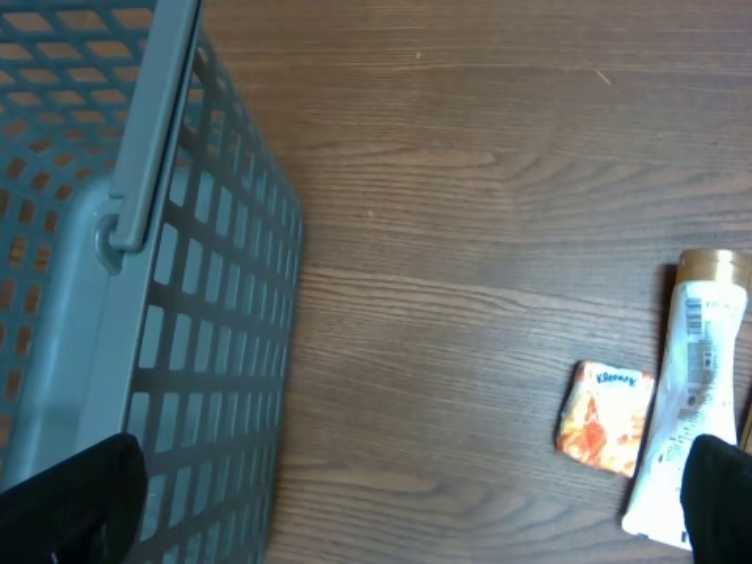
Question: teleop check: sideways distance from claw to the gold cap in cm? Round it.
Answer: Right 22 cm.

Question: What's the forward offset of the gold cap from the fingertips along the tool axis in cm? Round it.
Answer: Around 26 cm.

